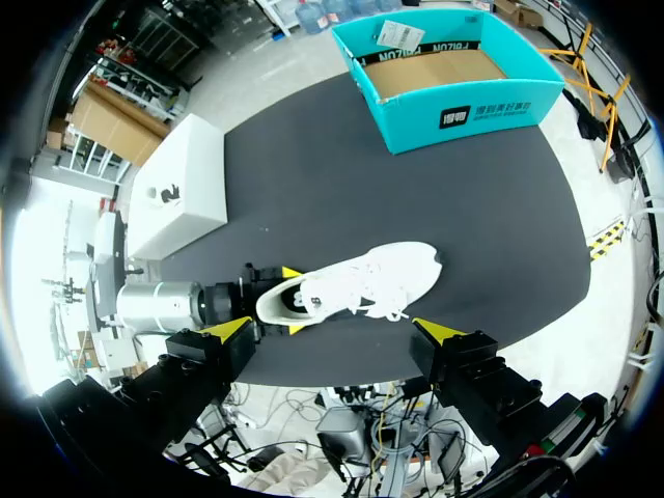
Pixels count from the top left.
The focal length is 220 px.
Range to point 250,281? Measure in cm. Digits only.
36.1
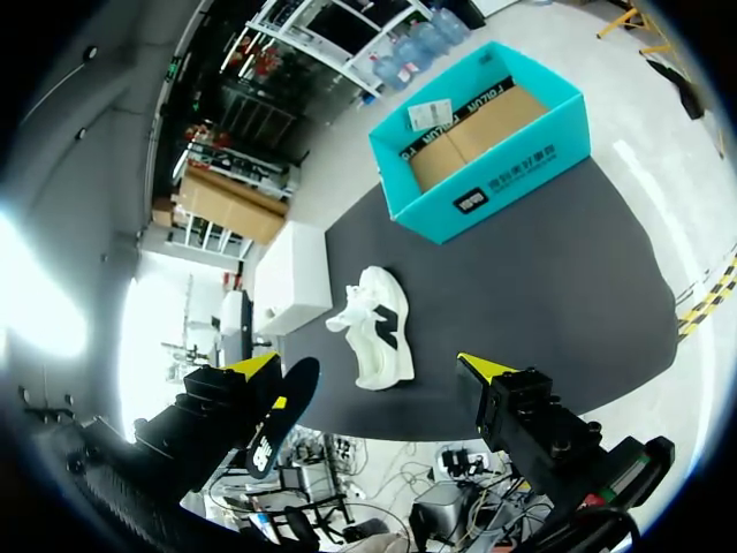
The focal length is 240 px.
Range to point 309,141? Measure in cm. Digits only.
356.3
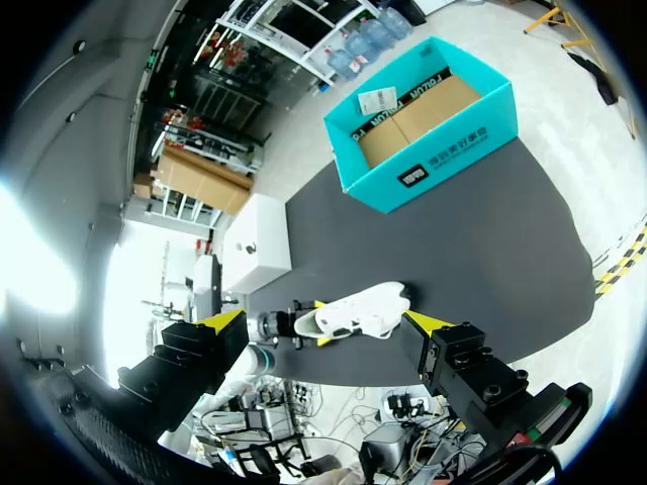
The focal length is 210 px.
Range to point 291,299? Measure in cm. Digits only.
73.0
